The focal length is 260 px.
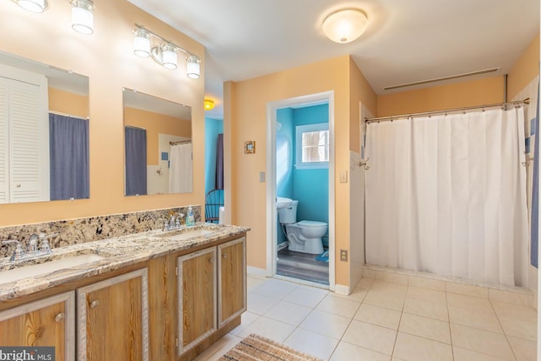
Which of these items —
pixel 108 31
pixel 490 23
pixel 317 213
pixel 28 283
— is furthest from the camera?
pixel 317 213

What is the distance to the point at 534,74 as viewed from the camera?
225 centimetres

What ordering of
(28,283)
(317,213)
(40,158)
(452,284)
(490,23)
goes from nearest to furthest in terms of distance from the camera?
(28,283) → (40,158) → (490,23) → (452,284) → (317,213)

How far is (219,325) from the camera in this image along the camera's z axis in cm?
179

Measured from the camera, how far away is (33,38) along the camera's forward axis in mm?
1376

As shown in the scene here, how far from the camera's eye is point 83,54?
1.57 metres

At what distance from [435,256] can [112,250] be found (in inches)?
121

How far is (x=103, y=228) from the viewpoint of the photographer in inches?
64.6

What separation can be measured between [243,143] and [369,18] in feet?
6.07

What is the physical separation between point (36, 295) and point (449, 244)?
336cm

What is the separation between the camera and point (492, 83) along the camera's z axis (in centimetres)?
312

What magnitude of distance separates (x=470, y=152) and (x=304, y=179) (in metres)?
2.41

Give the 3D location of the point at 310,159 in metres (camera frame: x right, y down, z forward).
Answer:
(0.69, -0.36, 4.52)

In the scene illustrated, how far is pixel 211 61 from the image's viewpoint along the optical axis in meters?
2.73

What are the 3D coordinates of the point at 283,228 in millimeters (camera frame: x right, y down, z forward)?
(231, 814, 4400)

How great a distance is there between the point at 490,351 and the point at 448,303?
0.72 metres

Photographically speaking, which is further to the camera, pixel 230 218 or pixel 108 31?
pixel 230 218

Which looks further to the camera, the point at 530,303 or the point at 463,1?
the point at 530,303

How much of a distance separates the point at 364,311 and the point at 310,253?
1.75 meters

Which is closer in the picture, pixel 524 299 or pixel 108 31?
pixel 108 31

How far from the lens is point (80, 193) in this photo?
1.55 metres

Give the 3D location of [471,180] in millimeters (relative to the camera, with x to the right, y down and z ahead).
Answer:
(2099, 0, 2675)

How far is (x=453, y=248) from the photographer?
2.76 meters
